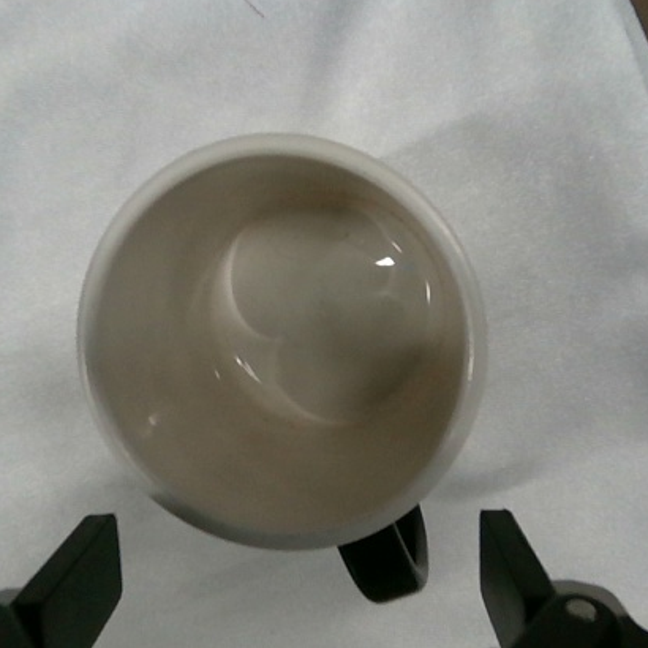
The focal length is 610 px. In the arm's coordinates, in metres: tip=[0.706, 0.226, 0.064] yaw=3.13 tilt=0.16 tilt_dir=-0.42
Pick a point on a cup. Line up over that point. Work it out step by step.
Cup: at (283, 323)
Spot straight below the gripper: (301, 520)
Gap right in the image ≈ -0.018 m
Gap up in the image ≈ 0.047 m
Image right, in the arm's axes = (cos(yaw), sin(yaw)) = (cos(3.13), sin(3.13)) = (-1.000, 0.012)
Image up, in the arm's axes = (-sin(yaw), cos(yaw)) = (-0.012, -1.000)
Move = gap right · image right + gap up · image up = -0.018 · (-1.000, 0.012) + 0.047 · (-0.012, -1.000) = (0.017, -0.047) m
Goal = tip + move = (0.706, 0.226) + (0.017, -0.047) = (0.723, 0.179) m
Distance to move = √(0.017² + (-0.047)²) = 0.050 m
Lined up already (within 0.02 m)? 0.050 ≥ 0.02, so no
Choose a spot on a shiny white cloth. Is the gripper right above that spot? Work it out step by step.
Shiny white cloth: at (470, 51)
Spot straight below the gripper: (301, 520)
Gap right in the image ≈ 0.048 m
Gap up in the image ≈ 0.140 m
Image right, in the arm's axes = (cos(yaw), sin(yaw)) = (cos(3.13), sin(3.13)) = (-1.000, 0.012)
Image up, in the arm's axes = (-sin(yaw), cos(yaw)) = (-0.012, -1.000)
Move = gap right · image right + gap up · image up = 0.048 · (-1.000, 0.012) + 0.140 · (-0.012, -1.000) = (-0.050, -0.139) m
Goal = tip + move = (0.706, 0.226) + (-0.050, -0.139) = (0.656, 0.087) m
Distance to move = √((-0.050)² + (-0.139)²) = 0.148 m
Lined up (within 0.02 m)? 0.148 ≥ 0.02, so no
